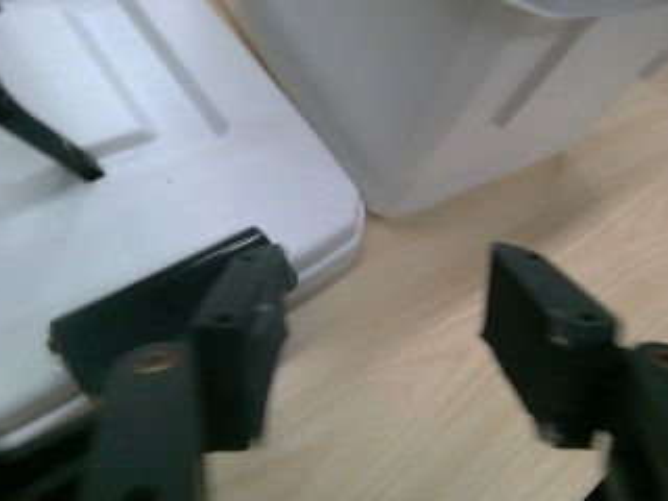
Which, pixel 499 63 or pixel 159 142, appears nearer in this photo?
pixel 499 63

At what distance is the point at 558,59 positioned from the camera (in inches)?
5.90

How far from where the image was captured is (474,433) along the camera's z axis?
17.9 cm

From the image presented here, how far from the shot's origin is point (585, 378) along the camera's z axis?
0.070 meters

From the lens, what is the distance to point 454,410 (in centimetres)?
18.1

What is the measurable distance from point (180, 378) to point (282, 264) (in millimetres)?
40

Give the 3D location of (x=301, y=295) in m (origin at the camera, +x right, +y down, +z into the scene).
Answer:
(-0.013, 0.019, 0.189)

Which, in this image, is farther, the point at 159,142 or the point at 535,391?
the point at 159,142

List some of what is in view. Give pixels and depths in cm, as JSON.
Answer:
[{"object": "lid", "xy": [57, 209], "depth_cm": 15.7}, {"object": "white bin", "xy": [422, 94], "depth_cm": 15.2}]

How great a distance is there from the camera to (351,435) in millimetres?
167

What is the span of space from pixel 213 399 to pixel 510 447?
0.494ft

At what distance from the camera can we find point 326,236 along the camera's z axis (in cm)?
18.1

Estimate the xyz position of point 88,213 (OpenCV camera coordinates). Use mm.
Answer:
(-85, -13, 158)

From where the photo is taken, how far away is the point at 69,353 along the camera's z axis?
11.9 cm

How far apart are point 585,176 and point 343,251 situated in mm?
179

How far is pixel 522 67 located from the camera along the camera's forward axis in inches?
5.68

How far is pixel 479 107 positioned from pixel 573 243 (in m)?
0.129

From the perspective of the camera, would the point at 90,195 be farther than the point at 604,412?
Yes
